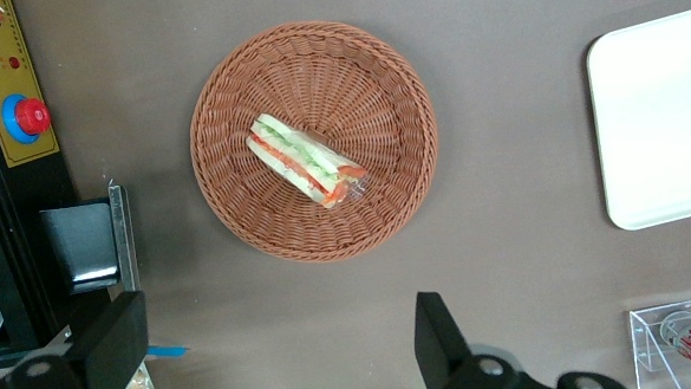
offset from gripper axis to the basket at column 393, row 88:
right: 0.104 metres, up: 0.064 metres
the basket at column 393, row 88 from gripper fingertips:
0.416 metres
